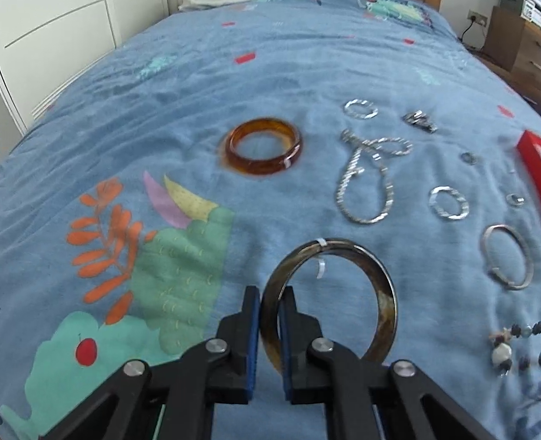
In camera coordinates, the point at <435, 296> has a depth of 165 mm.
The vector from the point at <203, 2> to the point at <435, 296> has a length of 1404 mm.
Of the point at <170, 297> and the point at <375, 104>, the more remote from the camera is the point at <375, 104>.
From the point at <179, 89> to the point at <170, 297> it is 291 mm.
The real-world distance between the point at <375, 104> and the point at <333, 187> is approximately 167 mm.
